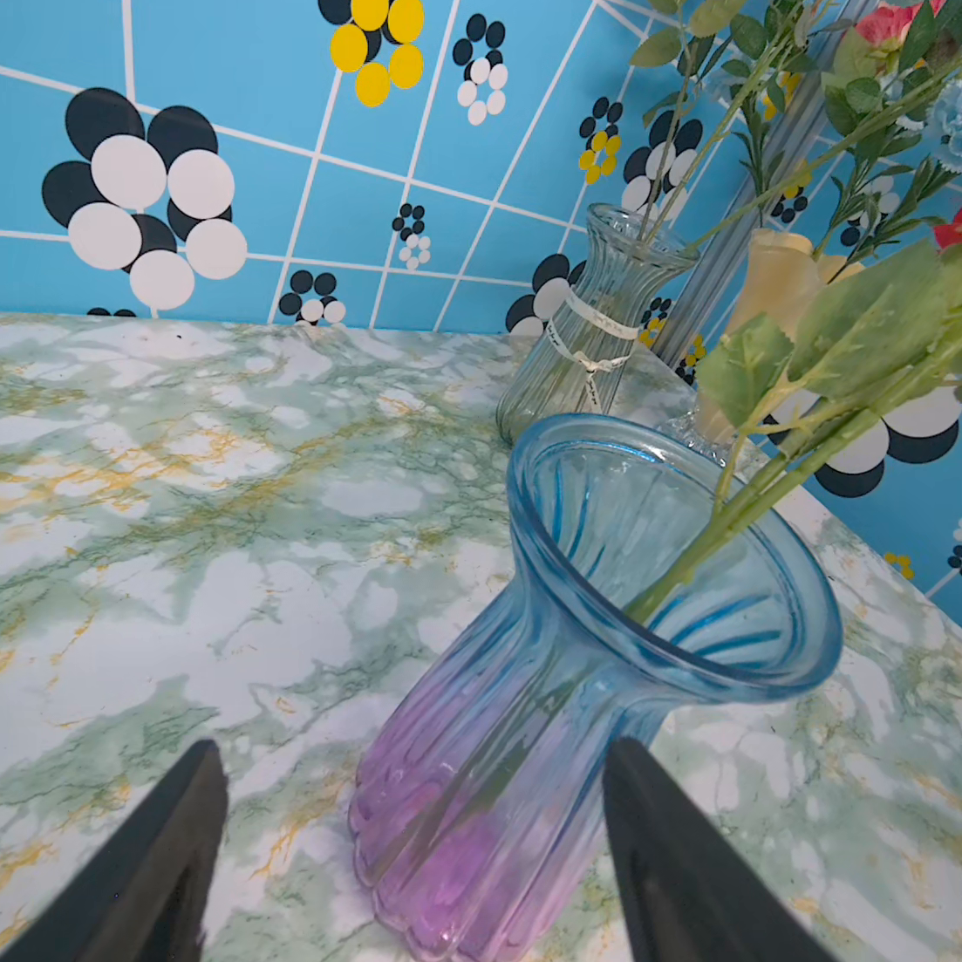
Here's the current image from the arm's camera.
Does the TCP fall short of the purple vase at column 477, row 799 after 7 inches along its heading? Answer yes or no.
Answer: no
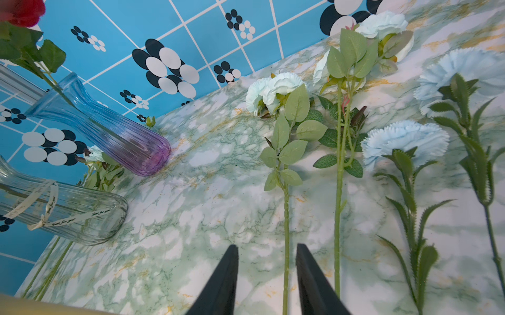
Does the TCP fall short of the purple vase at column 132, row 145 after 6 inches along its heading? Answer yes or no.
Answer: yes
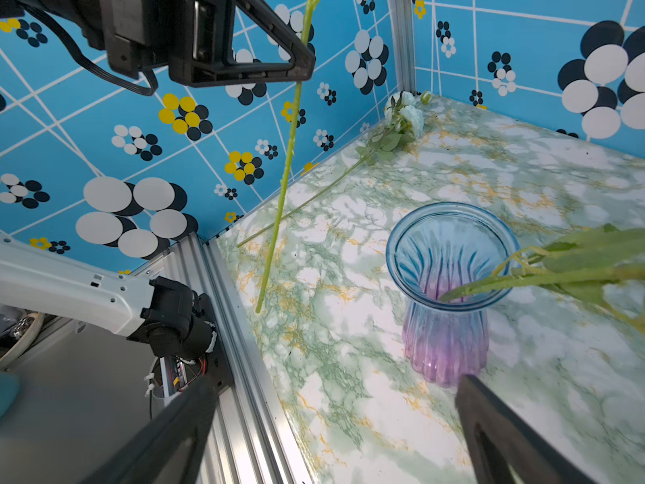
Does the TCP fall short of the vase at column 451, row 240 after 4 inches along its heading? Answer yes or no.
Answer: yes
